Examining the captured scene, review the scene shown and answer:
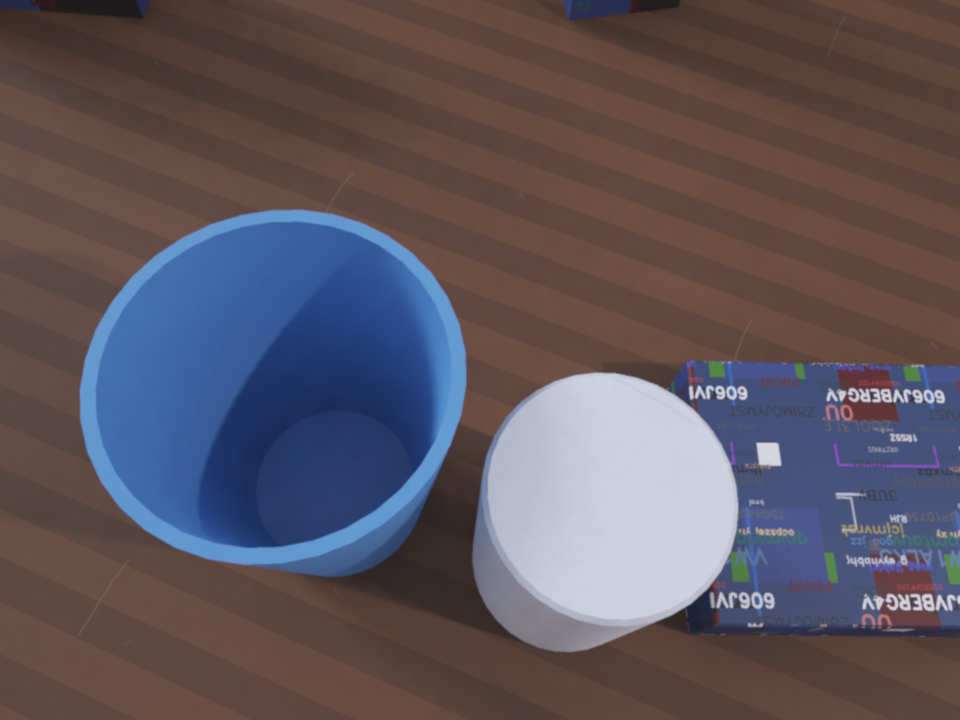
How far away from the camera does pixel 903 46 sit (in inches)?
13.08

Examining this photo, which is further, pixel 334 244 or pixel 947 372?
pixel 947 372

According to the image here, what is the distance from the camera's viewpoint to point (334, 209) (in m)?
0.292

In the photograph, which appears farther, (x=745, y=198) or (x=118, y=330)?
(x=745, y=198)

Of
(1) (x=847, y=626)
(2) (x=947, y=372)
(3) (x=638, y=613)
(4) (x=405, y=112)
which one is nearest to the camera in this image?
(3) (x=638, y=613)

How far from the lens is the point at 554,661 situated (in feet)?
0.770

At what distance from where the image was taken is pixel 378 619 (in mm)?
238

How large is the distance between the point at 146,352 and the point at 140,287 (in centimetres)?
1.7

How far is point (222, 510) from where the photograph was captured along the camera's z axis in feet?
0.689

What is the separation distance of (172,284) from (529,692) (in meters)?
0.148

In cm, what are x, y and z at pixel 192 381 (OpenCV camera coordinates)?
(-7.1, 0.5, 20.1)

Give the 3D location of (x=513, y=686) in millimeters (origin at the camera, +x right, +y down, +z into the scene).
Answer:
(10, 93, 232)

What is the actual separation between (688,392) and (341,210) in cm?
13.8

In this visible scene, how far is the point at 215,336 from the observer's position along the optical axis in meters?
0.201

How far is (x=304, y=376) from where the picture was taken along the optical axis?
9.31 inches

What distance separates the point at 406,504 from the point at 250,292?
7.4 cm

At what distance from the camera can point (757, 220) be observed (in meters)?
0.296

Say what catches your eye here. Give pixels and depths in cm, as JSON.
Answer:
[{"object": "cylinder", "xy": [600, 512], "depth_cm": 16.8}]
